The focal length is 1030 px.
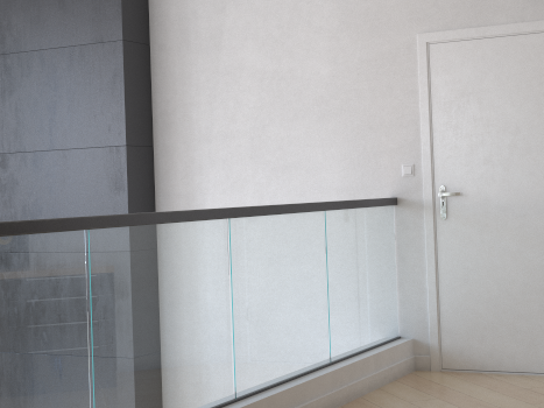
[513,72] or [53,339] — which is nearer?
[53,339]

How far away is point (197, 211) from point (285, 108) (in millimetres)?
2520

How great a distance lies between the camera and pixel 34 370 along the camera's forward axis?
369 centimetres

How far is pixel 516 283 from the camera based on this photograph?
6.22 metres

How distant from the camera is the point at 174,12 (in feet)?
24.2

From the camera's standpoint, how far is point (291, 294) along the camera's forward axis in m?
5.36

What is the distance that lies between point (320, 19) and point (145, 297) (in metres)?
3.13

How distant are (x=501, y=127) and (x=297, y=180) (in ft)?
4.75

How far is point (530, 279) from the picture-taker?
6.18 meters

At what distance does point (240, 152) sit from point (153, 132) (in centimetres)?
75

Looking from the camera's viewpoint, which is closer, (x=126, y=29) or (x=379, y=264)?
(x=379, y=264)

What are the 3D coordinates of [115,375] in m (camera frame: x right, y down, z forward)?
(-0.60, 0.67, 4.09)

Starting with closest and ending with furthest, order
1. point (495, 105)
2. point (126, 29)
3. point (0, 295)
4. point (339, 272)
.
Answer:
1. point (0, 295)
2. point (339, 272)
3. point (495, 105)
4. point (126, 29)

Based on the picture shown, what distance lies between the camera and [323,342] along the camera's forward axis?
223 inches

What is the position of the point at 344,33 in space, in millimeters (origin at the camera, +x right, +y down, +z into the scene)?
(475, -1122, 6739)

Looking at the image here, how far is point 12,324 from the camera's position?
11.8 ft

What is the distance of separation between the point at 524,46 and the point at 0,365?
12.7ft

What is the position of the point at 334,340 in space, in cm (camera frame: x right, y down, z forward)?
(35, 76, 579)

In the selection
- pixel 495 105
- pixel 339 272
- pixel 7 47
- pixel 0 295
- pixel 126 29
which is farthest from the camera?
pixel 7 47

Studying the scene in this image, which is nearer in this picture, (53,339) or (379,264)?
(53,339)

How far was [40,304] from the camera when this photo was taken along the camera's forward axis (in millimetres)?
3727

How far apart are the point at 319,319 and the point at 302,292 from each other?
0.84 ft

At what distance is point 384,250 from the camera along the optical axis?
644 centimetres
